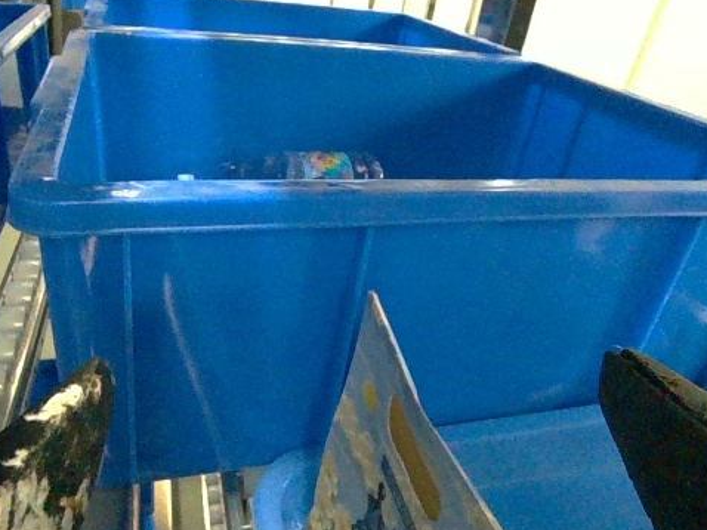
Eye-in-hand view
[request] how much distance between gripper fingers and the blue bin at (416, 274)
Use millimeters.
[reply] The gap from the gripper tips to the blue bin at (416, 274) is around 179 millimeters.
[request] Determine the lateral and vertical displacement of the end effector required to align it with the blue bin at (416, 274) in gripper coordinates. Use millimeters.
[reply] To line the gripper up with the blue bin at (416, 274) in its own frame, it should move 40 millimeters right and 84 millimeters down.
